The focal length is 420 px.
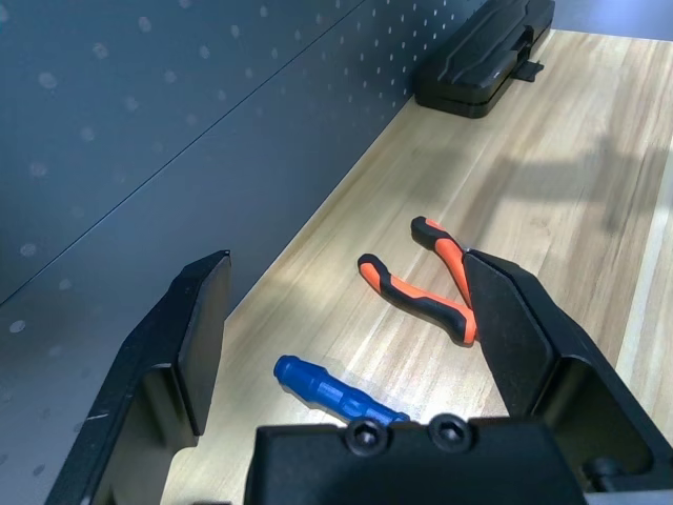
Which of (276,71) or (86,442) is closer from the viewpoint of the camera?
(86,442)

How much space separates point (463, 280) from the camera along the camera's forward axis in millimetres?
298

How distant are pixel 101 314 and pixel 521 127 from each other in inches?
15.88

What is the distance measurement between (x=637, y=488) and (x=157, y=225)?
8.82 inches

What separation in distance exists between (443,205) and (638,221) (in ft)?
0.490

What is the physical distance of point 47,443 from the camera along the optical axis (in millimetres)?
207

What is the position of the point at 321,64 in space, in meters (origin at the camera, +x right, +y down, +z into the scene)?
(-0.012, -0.143, 0.306)

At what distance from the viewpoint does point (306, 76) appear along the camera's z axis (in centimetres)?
29.6

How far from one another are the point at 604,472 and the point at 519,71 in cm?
51.4

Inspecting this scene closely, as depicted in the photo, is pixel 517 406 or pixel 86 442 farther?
pixel 517 406

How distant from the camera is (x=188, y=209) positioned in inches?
9.48

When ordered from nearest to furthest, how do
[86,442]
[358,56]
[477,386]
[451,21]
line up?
[86,442] → [477,386] → [358,56] → [451,21]

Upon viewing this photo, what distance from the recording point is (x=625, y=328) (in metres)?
0.263

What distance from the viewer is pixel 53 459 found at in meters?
0.213

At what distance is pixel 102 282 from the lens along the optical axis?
0.207 metres

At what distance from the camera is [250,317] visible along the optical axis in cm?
30.9

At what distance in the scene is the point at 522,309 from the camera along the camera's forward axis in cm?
9.5

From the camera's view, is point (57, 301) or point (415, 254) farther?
point (415, 254)

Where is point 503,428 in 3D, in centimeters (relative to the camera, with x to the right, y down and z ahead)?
(2.6, 2.7, 6.3)

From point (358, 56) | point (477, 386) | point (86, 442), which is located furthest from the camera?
point (358, 56)

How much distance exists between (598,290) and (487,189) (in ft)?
0.410

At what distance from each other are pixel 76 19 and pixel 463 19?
0.494 meters

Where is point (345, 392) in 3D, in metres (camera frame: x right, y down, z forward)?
(0.005, 0.083, 0.248)
